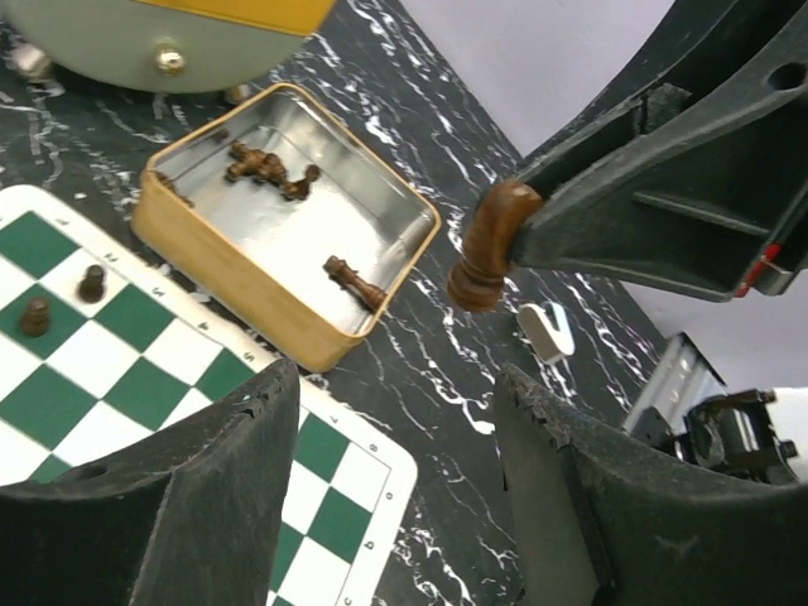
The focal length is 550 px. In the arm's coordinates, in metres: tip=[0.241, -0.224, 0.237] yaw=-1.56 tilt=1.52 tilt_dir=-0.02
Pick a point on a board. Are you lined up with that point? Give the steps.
Board: pixel (5, 407)
Where the gripper would land if lowered vertically: (173, 539)
Offset right in the picture ≈ -0.100 m
Offset up in the picture ≈ 0.052 m
Picture right, in the arm's axes = (cos(yaw), sin(yaw)) = (cos(-1.56), sin(-1.56)) = (0.011, -1.000)
Picture up, in the arm's axes = (-sin(yaw), cos(yaw)) = (1.000, 0.011)
Move = offset right × picture right + offset up × picture up = -0.100 × (0.011, -1.000) + 0.052 × (1.000, 0.011) = (0.051, 0.101) m
New position = tip + move = (0.241, -0.224) + (0.051, 0.101) = (0.292, -0.123) m
Distance to move = √(0.051² + 0.101²) = 0.113 m
Lined up (within 0.02 m)? 0.113 ≥ 0.02, so no
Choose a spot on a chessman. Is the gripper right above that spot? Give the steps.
Chessman: pixel (366, 291)
Where the gripper would land if lowered vertically: (173, 539)
Offset right in the picture ≈ 0.100 m
Offset up in the picture ≈ 0.203 m
Picture right, in the arm's axes = (cos(yaw), sin(yaw)) = (cos(-1.56), sin(-1.56)) = (0.011, -1.000)
Picture up, in the arm's axes = (-sin(yaw), cos(yaw)) = (1.000, 0.011)
Move = offset right × picture right + offset up × picture up = 0.100 × (0.011, -1.000) + 0.203 × (1.000, 0.011) = (0.204, -0.098) m
New position = tip + move = (0.241, -0.224) + (0.204, -0.098) = (0.445, -0.322) m
Distance to move = √(0.204² + (-0.098)²) = 0.226 m
Lined up (within 0.02 m)? 0.226 ≥ 0.02, so no
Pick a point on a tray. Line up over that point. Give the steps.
Tray: pixel (187, 213)
Where the gripper would land if lowered vertically: (173, 539)
Offset right in the picture ≈ -0.050 m (measured in the arm's xy plane; from this camera angle, the point appears right of the landing spot)
Offset up in the picture ≈ 0.176 m
Picture right, in the arm's axes = (cos(yaw), sin(yaw)) = (cos(-1.56), sin(-1.56)) = (0.011, -1.000)
Picture up, in the arm's axes = (-sin(yaw), cos(yaw)) = (1.000, 0.011)
Move = offset right × picture right + offset up × picture up = -0.050 × (0.011, -1.000) + 0.176 × (1.000, 0.011) = (0.175, 0.052) m
New position = tip + move = (0.241, -0.224) + (0.175, 0.052) = (0.416, -0.172) m
Distance to move = √(0.175² + 0.052²) = 0.183 m
Lined up already (within 0.02 m)? 0.183 ≥ 0.02, so no
